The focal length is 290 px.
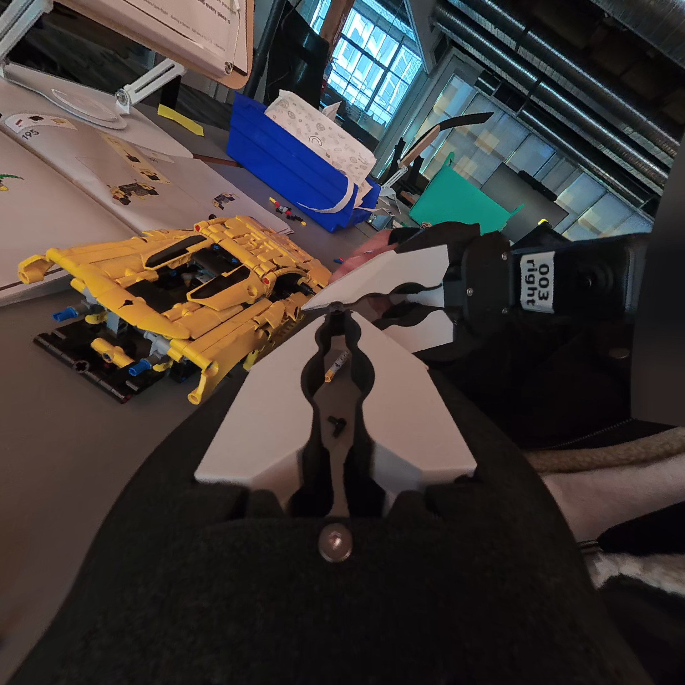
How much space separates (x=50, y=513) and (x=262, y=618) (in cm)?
14.1

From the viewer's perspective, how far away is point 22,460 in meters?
0.128

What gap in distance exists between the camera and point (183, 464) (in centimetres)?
6.6

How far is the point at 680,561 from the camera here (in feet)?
0.590

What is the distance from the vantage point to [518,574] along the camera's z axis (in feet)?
0.151

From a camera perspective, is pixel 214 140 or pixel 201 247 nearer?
pixel 201 247

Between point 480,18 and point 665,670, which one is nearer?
point 665,670

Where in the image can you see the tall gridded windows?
(374, 85)

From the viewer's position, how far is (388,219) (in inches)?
40.93

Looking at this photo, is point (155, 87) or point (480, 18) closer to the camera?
point (155, 87)

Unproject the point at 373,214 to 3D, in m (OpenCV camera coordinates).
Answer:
(0.104, -0.432, 0.969)

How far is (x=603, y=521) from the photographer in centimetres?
22.4

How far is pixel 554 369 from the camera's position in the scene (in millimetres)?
306

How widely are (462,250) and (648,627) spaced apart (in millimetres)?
238

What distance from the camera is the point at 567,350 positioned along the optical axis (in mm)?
296

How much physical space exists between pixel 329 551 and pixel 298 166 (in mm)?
613

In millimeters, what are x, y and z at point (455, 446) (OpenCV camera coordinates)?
(28, 26, 71)

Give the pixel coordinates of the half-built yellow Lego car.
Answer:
(178,289)

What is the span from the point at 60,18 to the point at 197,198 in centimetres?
347.4
